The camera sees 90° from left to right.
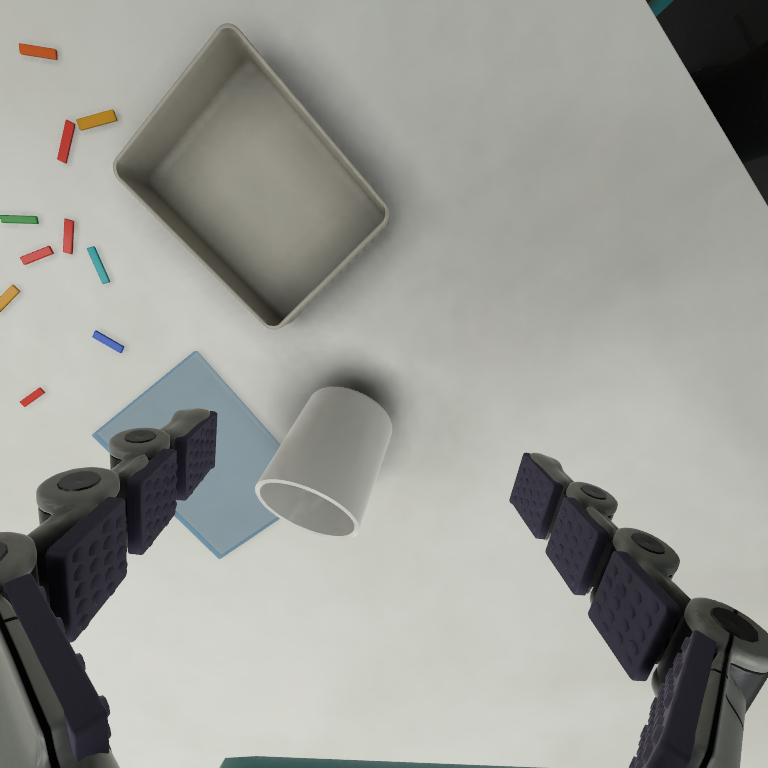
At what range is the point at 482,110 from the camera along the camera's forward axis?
0.296 meters

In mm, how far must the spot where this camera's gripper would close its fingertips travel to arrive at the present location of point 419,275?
224

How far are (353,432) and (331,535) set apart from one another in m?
0.089

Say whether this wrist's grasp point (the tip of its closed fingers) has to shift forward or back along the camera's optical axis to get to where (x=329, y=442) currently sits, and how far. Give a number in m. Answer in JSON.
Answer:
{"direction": "forward", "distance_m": 0.131}

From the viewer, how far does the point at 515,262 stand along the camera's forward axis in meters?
0.327

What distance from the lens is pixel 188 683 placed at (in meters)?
0.467

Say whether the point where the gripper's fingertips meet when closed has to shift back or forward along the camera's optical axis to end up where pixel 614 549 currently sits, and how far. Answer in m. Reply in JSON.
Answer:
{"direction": "back", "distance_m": 0.043}

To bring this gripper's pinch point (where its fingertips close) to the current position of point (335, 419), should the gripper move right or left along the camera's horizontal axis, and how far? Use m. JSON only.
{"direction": "left", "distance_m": 0.033}

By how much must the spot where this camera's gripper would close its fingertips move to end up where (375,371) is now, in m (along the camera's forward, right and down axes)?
(0.208, -0.003, -0.040)

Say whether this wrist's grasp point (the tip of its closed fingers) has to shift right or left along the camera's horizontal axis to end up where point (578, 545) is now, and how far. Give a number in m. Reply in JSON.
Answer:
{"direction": "right", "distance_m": 0.061}

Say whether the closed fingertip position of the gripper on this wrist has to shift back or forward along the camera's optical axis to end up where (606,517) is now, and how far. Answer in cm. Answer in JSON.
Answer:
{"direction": "back", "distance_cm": 3.2}

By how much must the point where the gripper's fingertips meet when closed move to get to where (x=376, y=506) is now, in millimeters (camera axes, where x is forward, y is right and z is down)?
(248, -3, 98)

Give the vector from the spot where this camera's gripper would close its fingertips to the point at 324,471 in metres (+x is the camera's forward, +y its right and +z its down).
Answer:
(0.116, -0.037, 0.032)

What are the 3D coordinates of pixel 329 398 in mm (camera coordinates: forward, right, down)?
(309, -44, 12)

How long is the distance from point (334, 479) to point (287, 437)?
59 mm

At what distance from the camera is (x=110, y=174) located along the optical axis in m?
0.311

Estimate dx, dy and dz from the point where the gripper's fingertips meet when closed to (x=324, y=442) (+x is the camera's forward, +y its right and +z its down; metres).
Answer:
(0.131, -0.039, 0.014)

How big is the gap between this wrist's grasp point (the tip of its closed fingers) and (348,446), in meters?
0.138

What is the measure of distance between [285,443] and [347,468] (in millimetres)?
54

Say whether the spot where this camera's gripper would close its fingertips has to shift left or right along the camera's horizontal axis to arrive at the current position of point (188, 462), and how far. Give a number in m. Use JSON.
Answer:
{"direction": "left", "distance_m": 0.056}
